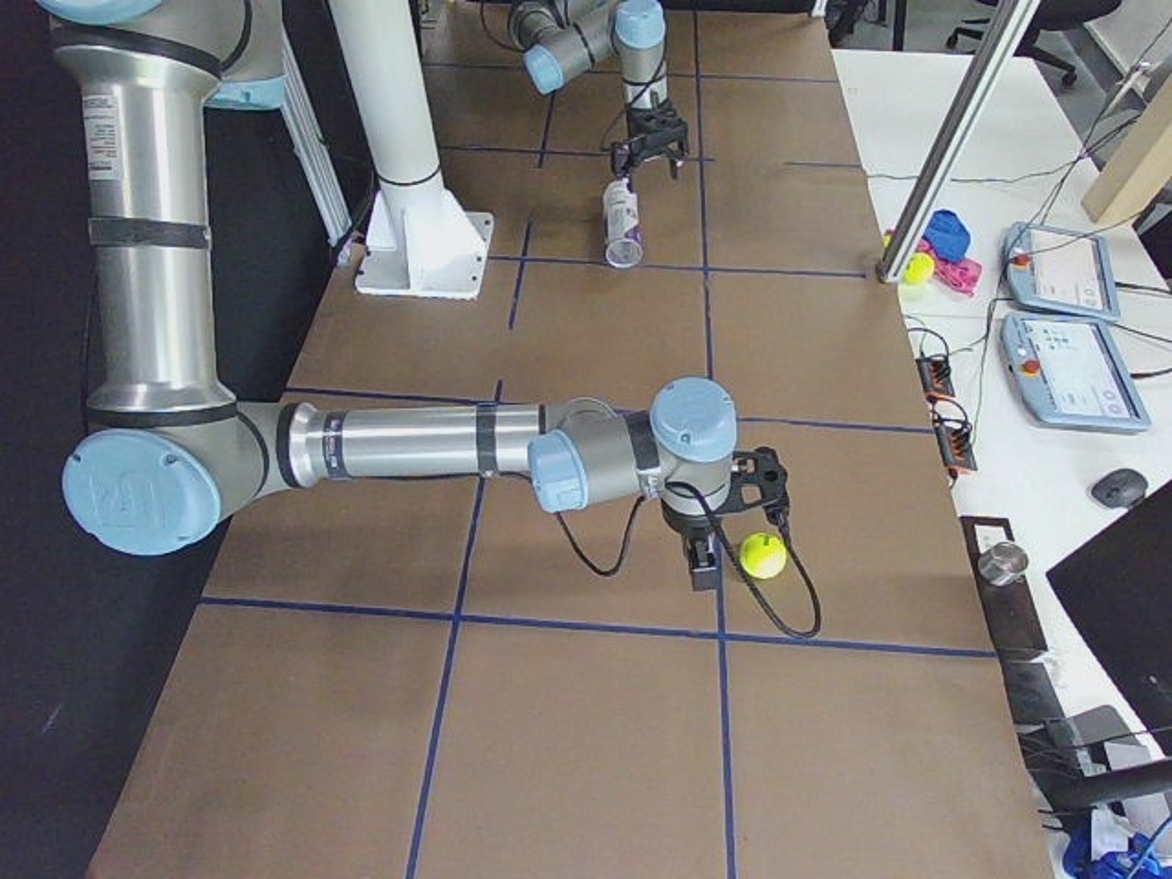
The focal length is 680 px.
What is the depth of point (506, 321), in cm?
137.0
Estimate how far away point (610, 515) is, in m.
1.116
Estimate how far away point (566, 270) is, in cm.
145.9
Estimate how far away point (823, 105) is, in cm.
185.4
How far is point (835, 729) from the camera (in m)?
0.931
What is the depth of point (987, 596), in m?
1.056
